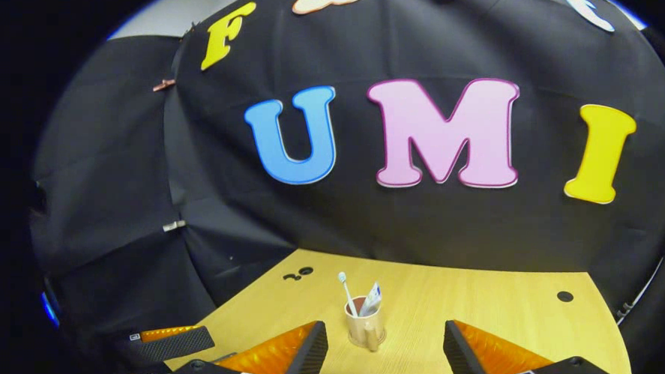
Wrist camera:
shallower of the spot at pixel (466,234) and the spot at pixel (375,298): the spot at pixel (375,298)
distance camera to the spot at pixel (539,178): 42 centimeters
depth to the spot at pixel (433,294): 53 centimeters
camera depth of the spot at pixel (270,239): 96 centimeters
